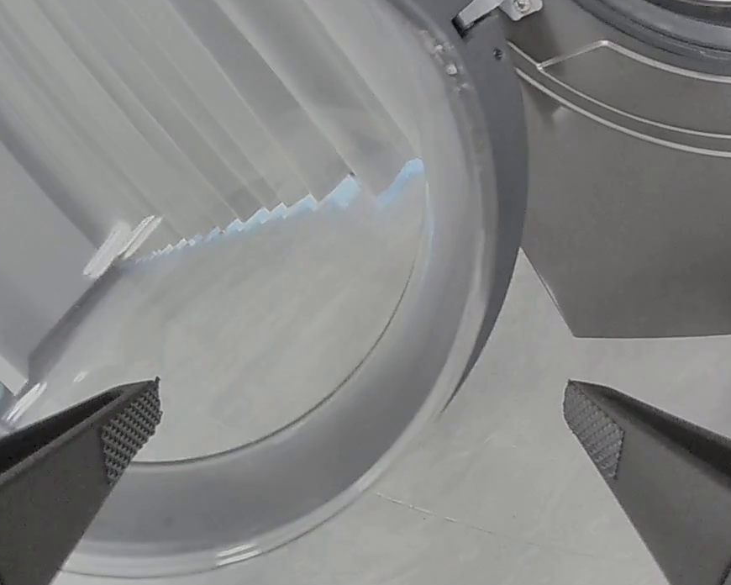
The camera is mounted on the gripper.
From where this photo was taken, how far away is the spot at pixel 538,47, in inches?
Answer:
10.4
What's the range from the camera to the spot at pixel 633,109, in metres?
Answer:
0.265
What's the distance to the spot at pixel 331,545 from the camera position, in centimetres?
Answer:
57.1
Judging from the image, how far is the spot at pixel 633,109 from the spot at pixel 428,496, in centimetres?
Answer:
48.0
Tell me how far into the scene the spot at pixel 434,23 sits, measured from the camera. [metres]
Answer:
0.211
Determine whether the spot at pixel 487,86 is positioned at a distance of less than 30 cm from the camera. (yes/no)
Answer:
yes
